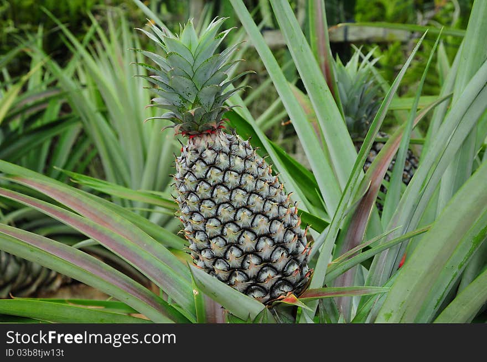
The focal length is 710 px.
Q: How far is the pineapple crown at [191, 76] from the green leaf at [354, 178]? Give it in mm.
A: 206 millimetres
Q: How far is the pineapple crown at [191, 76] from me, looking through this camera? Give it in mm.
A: 774 millimetres
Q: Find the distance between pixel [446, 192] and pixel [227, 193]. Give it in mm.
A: 250 millimetres
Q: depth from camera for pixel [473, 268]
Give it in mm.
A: 765 millimetres
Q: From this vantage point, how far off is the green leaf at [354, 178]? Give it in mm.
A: 755 millimetres
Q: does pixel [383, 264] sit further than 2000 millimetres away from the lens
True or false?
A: false
